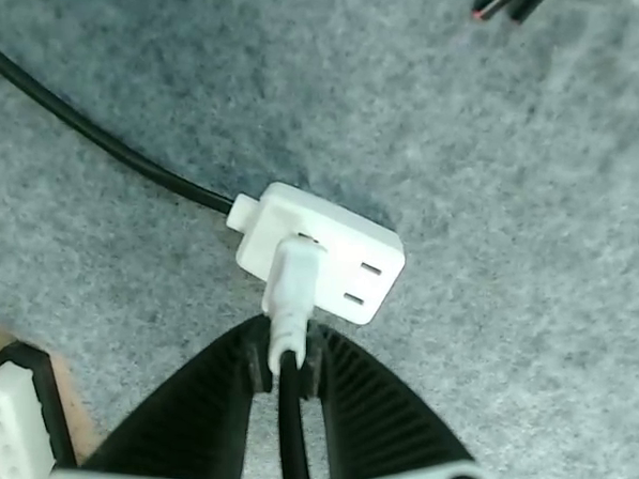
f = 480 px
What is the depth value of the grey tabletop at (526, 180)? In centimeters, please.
Approx. 13.9 centimeters.
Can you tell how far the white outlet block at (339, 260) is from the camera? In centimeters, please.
Approx. 13.5 centimeters.
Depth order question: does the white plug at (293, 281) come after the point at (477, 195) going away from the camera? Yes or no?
No.
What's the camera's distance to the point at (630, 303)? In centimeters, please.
Approx. 15.9 centimeters.
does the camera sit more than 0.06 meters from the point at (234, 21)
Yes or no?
Yes.
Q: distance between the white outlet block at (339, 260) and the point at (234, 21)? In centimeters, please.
Approx. 6.7 centimeters.
